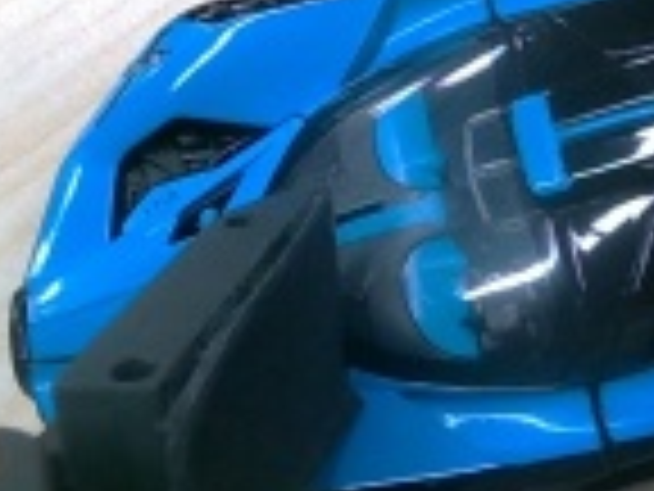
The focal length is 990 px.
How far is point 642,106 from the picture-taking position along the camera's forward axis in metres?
0.106

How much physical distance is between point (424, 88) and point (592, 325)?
1.34 inches

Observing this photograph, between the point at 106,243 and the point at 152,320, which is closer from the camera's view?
the point at 152,320

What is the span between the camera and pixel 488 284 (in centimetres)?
10.5

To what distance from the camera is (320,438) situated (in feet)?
0.291

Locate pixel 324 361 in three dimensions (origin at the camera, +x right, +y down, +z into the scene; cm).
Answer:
(0.0, 1.0, 9.0)

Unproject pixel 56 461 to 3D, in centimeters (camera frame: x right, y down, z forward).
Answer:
(-1.7, 1.4, 7.1)

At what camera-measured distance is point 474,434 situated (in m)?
0.104

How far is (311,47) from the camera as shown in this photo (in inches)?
4.78

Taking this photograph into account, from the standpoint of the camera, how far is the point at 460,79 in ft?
0.373

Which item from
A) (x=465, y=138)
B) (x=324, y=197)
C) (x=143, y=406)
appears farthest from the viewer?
(x=465, y=138)

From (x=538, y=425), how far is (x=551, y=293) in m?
0.014

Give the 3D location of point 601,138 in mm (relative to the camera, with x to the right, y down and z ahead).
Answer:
(30, -12, 106)

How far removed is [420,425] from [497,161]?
3.0 centimetres

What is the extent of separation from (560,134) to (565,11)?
0.67 inches

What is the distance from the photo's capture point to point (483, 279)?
0.345 ft

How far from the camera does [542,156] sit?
0.352 ft

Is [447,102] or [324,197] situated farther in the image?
[447,102]

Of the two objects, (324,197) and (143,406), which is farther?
(324,197)

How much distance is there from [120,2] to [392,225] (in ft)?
0.239

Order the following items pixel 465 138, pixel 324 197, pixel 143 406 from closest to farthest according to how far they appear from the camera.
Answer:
pixel 143 406 → pixel 324 197 → pixel 465 138

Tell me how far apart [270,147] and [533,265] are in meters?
0.035

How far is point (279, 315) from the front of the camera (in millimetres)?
81
